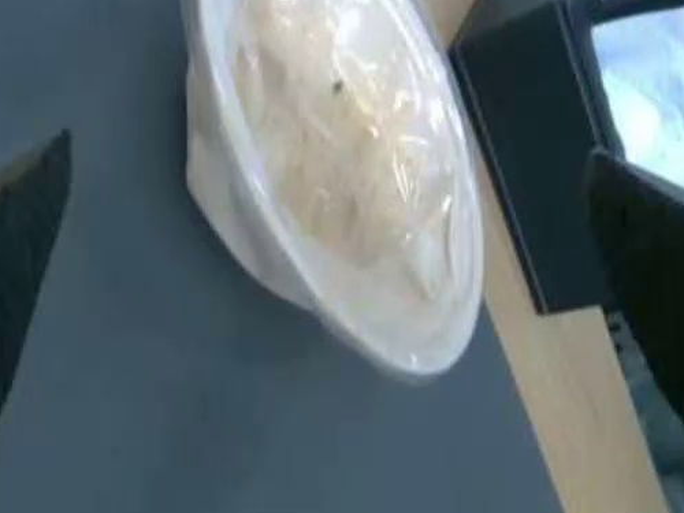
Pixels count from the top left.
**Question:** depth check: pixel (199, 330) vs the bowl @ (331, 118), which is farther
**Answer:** the bowl @ (331, 118)

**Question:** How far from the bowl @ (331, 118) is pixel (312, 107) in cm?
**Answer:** 1.3 cm

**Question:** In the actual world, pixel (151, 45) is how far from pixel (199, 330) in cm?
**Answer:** 9.7 cm

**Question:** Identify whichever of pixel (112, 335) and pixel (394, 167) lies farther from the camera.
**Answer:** pixel (394, 167)

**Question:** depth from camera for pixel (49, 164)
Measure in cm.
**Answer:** 11.4 cm

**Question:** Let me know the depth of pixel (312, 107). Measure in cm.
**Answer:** 32.8 cm

